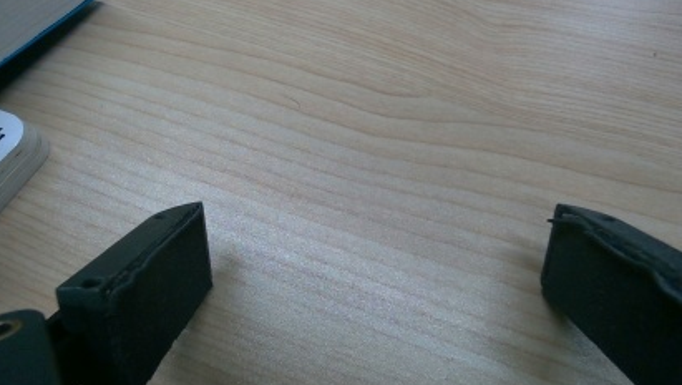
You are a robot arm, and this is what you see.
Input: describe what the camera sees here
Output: Two dark gripper fingers are open over a pale wood-grain surface, with a blue-edged item and a rounded-corner piece partly visible at the left.
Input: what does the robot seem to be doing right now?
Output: No clear task is visible; the open gripper is just over a mostly bare surface.
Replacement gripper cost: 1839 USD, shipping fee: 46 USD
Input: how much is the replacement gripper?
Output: 1839 USD
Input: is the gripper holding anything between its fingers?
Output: No, nothing's in it.
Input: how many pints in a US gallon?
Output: 8 pints
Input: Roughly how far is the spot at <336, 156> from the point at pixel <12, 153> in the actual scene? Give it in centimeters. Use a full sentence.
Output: Measured point to point, the spot at <336, 156> and the point at pixel <12, 153> are 9.5 centimetres apart.
